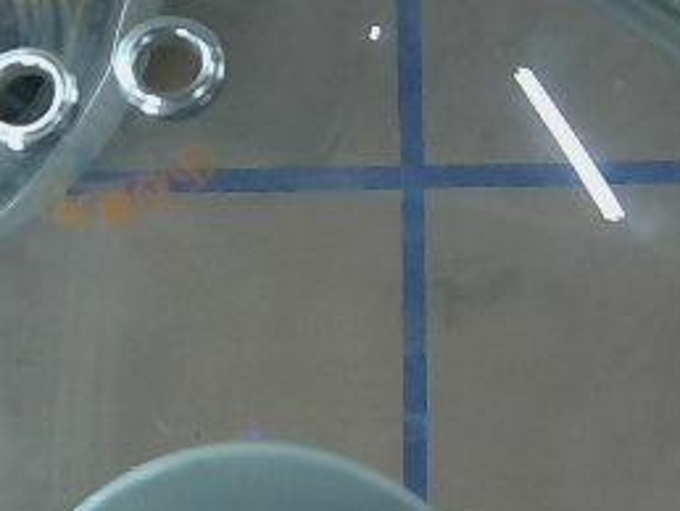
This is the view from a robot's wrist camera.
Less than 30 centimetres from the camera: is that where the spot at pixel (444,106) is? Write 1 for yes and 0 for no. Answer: 0
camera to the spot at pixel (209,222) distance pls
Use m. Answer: approx. 0.50 metres
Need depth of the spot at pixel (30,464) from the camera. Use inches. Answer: approx. 19 inches
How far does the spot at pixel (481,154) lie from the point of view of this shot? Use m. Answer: approx. 0.51 metres
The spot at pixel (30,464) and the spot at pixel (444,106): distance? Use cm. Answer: approx. 22 centimetres
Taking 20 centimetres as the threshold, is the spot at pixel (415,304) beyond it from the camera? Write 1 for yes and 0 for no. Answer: 1
